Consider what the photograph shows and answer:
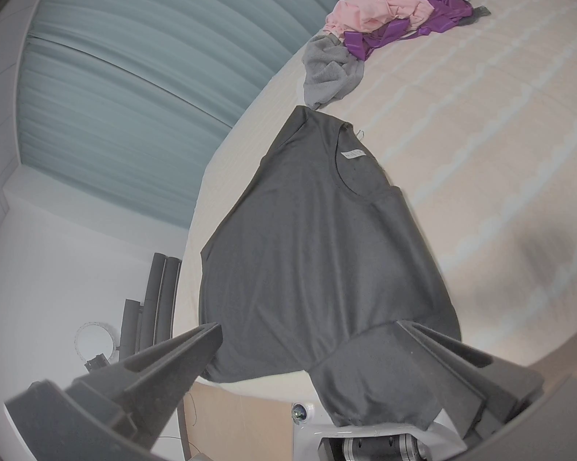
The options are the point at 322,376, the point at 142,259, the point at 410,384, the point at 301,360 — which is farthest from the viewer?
the point at 142,259

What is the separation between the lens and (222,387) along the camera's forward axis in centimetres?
36.2

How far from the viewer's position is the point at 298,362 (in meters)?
0.220

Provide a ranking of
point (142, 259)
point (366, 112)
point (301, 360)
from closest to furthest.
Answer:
1. point (301, 360)
2. point (366, 112)
3. point (142, 259)

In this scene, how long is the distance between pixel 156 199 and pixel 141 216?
0.402 meters

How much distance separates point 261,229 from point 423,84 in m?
0.390

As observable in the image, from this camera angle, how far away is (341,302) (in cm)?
20.3

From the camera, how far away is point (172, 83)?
1120 mm

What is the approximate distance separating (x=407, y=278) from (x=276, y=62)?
1.617 meters

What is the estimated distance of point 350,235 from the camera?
8.90 inches

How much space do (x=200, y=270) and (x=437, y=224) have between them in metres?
0.715

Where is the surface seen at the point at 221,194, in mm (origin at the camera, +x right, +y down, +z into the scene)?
(-274, -148, 754)

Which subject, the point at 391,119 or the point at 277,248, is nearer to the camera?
the point at 391,119

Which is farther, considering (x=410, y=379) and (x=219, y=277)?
(x=219, y=277)

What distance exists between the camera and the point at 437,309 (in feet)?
0.418

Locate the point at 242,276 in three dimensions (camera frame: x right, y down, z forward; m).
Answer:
(-0.100, 0.098, 0.399)

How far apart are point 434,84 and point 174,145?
200.8 cm

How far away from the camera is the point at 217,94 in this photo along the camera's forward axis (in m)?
1.269

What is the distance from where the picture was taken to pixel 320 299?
8.98 inches

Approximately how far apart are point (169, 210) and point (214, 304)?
92.22 inches

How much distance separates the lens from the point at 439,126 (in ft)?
0.558

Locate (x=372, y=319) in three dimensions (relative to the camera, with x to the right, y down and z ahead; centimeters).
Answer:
(8.5, 9.1, 16.9)

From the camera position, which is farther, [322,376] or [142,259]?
[142,259]
